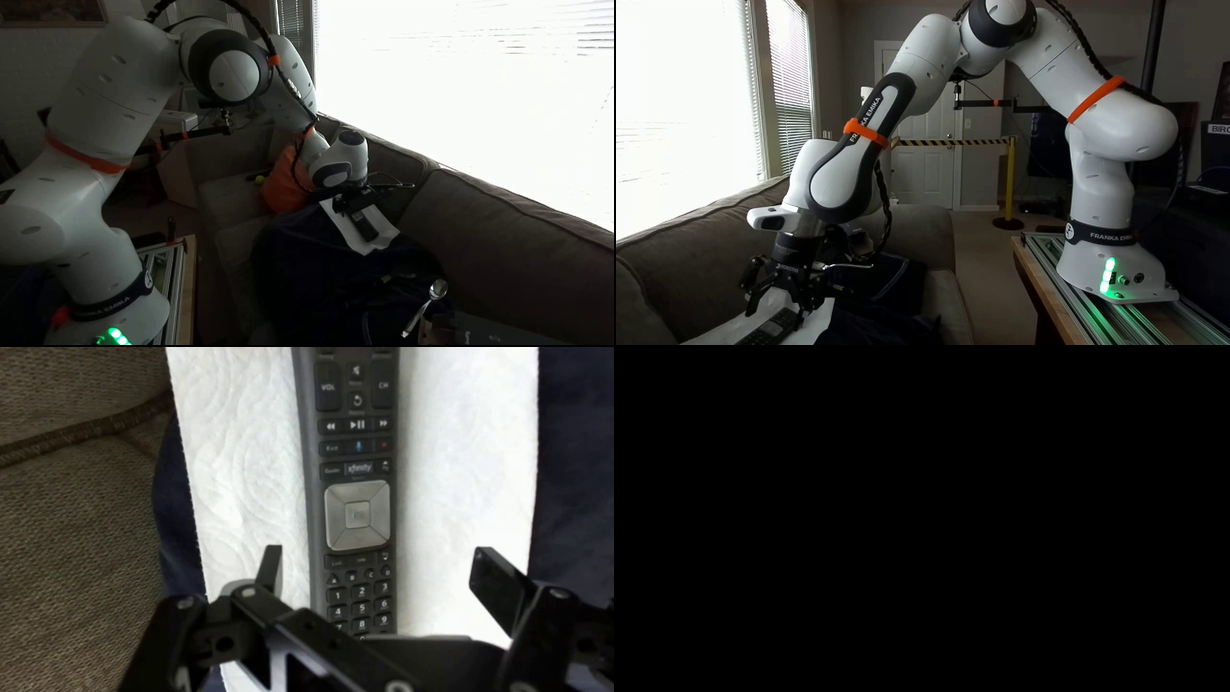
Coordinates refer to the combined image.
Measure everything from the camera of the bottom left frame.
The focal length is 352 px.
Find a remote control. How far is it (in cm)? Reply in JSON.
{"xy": [355, 515], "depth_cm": 17.6}
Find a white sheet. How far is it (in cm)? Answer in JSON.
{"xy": [461, 467], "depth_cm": 18.3}
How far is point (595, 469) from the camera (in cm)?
17.8
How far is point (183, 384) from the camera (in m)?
0.164
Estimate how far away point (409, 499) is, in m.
0.192
